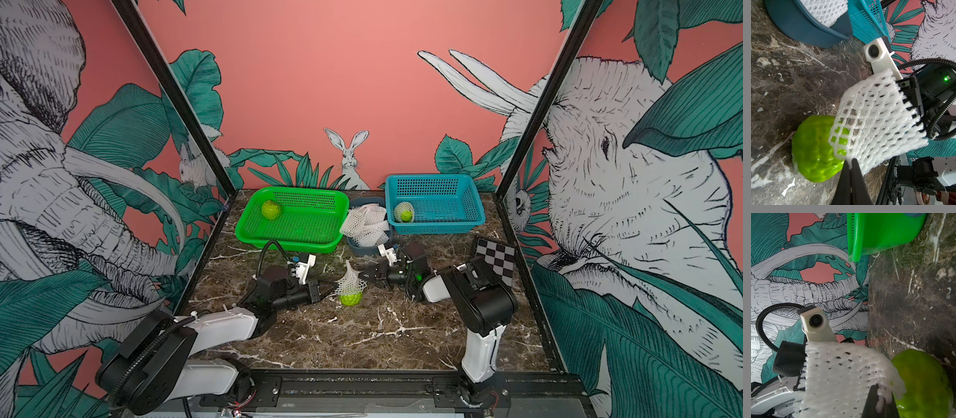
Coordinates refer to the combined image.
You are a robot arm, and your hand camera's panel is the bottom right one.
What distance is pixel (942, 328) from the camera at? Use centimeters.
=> Somewhere near 12.6cm.
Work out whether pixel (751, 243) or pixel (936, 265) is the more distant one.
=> Pixel (751, 243) is more distant.
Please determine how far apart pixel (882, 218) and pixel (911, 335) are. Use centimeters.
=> About 16.3cm, straight-line.
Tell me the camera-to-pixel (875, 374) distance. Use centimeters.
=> It's 10.3cm away.
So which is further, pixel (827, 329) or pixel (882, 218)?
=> It's pixel (827, 329).
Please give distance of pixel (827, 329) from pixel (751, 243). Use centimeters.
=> Straight line: 58.5cm.
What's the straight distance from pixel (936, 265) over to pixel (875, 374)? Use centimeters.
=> It's about 13.8cm.
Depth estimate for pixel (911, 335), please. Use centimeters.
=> 19.6cm, roughly.
